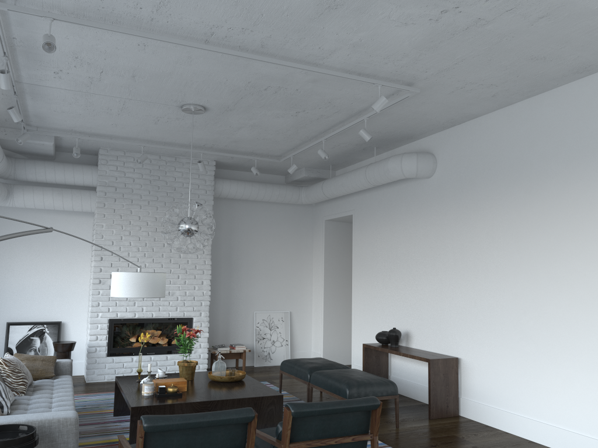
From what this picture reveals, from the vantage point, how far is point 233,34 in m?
3.83

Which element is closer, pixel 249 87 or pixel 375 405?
pixel 375 405

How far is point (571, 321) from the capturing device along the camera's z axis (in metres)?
4.46

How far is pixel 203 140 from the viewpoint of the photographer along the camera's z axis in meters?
6.79

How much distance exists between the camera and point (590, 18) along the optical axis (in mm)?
3500

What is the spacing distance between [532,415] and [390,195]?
10.8 feet

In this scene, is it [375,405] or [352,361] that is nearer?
[375,405]

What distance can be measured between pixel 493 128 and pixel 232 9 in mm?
3192

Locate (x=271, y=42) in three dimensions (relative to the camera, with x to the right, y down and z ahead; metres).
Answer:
(-0.21, -1.38, 3.93)

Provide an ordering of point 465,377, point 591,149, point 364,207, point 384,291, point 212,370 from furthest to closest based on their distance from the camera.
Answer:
point 364,207 > point 384,291 > point 465,377 > point 212,370 > point 591,149

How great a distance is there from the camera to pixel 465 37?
12.5ft

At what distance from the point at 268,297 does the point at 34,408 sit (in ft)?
16.2

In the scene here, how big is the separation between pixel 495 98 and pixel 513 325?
222 cm

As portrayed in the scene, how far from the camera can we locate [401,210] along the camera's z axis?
6822mm

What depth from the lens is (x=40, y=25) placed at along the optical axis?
375cm

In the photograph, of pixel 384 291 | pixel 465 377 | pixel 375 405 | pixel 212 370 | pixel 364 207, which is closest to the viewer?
pixel 375 405

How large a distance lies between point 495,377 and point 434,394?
650 millimetres

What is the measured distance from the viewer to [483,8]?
3392 mm

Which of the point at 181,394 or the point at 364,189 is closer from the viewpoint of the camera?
the point at 181,394

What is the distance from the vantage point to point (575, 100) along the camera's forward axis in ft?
14.9

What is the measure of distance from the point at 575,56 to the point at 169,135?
15.1 feet

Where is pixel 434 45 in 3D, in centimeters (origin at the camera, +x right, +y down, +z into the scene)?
(103, -136, 393)

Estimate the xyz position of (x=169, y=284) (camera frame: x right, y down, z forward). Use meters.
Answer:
(-1.87, 0.88, 7.50)
